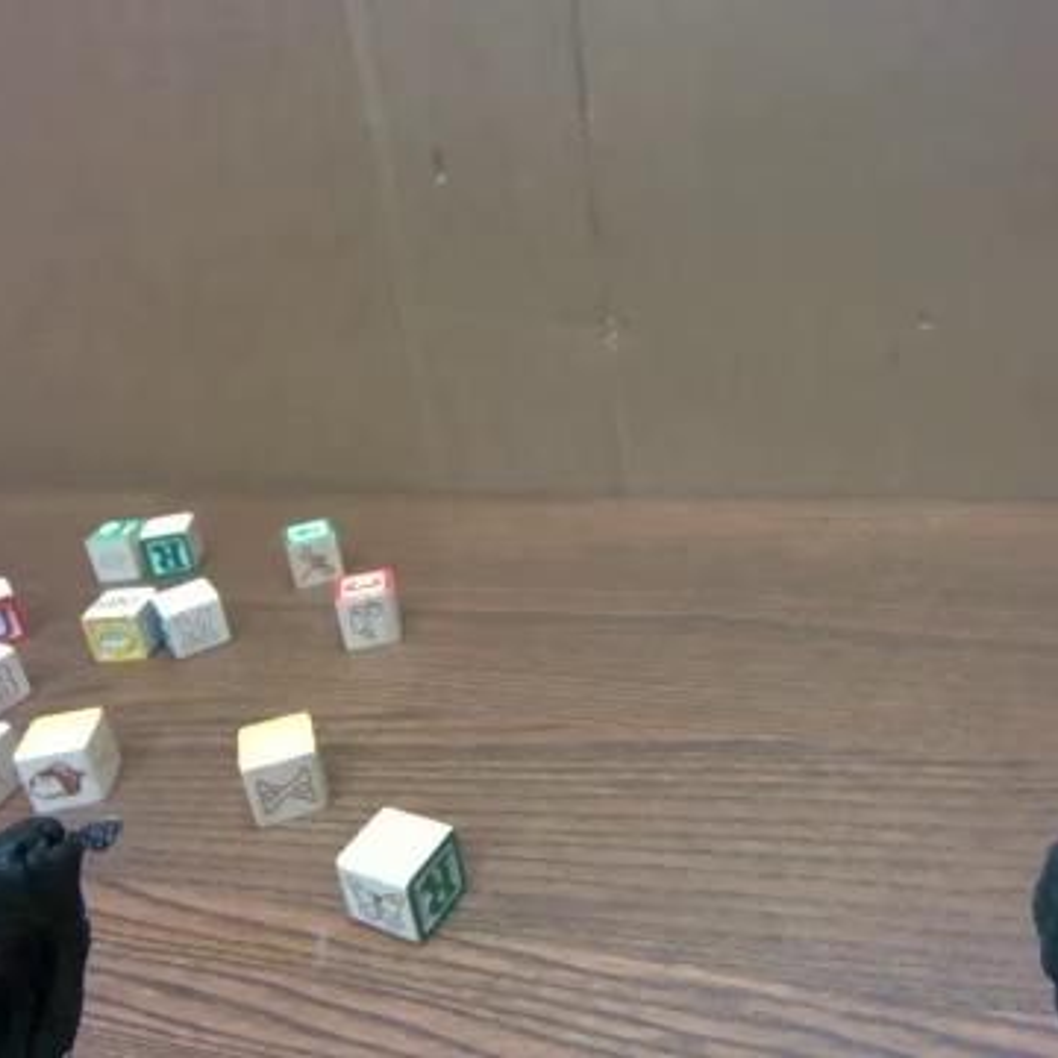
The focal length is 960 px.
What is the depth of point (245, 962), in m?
0.324
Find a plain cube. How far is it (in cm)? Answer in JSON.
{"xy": [69, 762], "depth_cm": 40.2}
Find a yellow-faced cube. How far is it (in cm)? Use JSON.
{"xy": [119, 618], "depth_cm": 51.1}
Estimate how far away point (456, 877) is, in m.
0.337
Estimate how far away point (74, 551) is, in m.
0.678
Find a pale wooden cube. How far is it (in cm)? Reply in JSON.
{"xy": [401, 862], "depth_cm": 31.9}
